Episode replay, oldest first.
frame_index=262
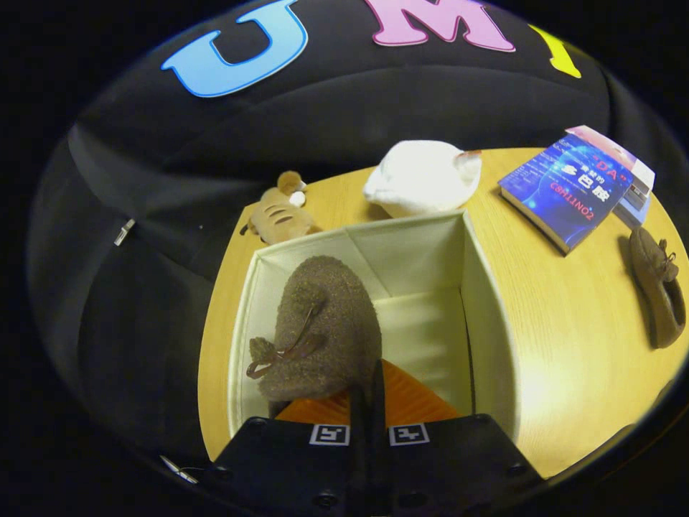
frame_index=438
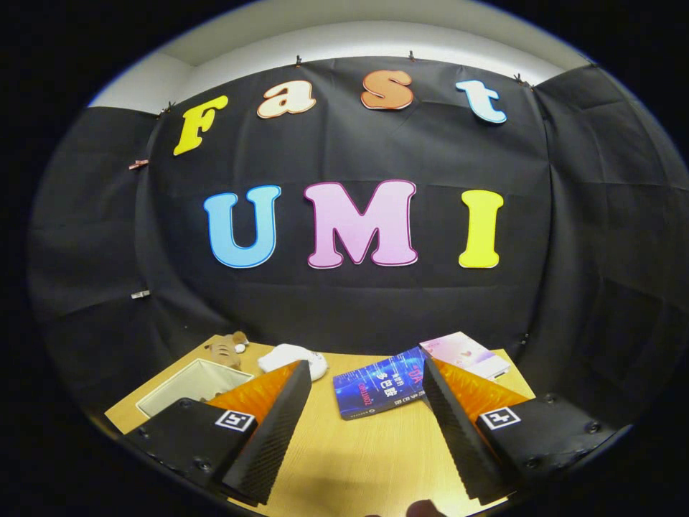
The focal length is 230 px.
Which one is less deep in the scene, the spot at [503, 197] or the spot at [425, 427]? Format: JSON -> {"result": "spot at [425, 427]"}
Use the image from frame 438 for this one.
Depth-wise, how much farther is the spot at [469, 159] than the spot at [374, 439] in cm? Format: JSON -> {"result_cm": 32.5}
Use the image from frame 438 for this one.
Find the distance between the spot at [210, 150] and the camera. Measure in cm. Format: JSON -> {"result_cm": 78.9}
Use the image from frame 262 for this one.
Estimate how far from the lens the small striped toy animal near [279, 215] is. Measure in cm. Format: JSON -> {"result_cm": 41.2}
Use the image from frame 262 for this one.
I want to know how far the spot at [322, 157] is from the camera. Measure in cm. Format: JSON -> {"result_cm": 54.5}
